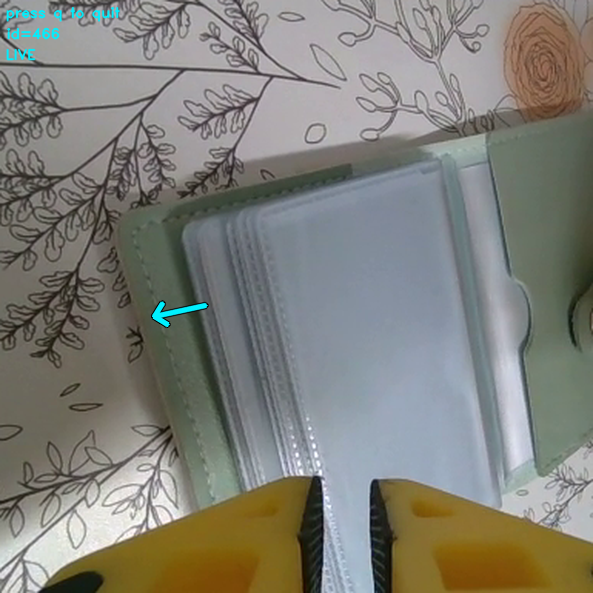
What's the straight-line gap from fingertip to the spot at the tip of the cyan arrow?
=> 0.054 m
